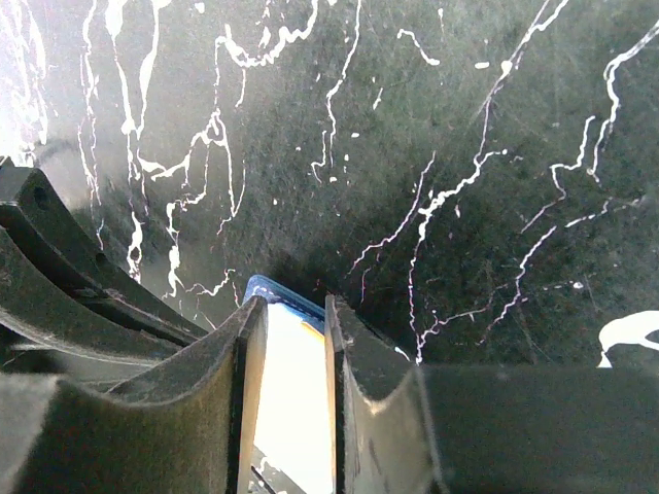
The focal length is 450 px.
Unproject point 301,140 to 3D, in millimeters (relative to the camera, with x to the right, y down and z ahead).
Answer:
(-9, -34, 143)

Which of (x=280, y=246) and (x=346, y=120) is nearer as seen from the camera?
(x=346, y=120)

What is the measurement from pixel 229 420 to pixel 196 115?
12.5 centimetres

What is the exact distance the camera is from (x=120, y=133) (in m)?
0.213

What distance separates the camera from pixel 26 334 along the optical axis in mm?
127

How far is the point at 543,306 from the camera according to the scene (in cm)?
11.3

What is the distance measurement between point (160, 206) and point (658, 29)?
0.195m

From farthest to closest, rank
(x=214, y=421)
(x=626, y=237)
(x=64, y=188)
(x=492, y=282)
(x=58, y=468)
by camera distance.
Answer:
(x=64, y=188), (x=492, y=282), (x=626, y=237), (x=214, y=421), (x=58, y=468)

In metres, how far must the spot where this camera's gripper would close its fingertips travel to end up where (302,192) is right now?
0.038

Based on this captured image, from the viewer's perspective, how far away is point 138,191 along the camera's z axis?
223 mm

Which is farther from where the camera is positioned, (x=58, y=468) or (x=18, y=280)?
(x=18, y=280)

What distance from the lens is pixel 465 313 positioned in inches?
5.03

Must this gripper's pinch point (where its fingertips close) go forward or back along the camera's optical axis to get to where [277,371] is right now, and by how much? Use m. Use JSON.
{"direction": "forward", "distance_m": 0.025}

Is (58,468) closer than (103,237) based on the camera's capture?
Yes

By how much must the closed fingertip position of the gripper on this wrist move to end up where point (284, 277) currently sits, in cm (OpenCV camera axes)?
(-0.5, -0.7, 2.4)

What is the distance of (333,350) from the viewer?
0.099 metres

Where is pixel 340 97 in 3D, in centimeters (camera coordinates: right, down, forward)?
(0.3, -4.3, 12.9)

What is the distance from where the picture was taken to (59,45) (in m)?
0.222

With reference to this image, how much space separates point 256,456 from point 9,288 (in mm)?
167

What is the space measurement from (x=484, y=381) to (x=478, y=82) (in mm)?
88

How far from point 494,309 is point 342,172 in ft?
0.194

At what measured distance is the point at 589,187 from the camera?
97 mm

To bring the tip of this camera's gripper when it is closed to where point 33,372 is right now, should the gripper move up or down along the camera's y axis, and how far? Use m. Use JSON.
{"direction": "down", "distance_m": 0.023}

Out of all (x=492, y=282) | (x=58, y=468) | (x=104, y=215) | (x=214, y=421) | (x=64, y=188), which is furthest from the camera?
(x=64, y=188)

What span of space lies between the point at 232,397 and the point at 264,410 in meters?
0.113

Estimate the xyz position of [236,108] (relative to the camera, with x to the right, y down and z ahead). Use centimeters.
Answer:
(-3.3, -4.9, 15.7)

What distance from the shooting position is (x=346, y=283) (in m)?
0.153
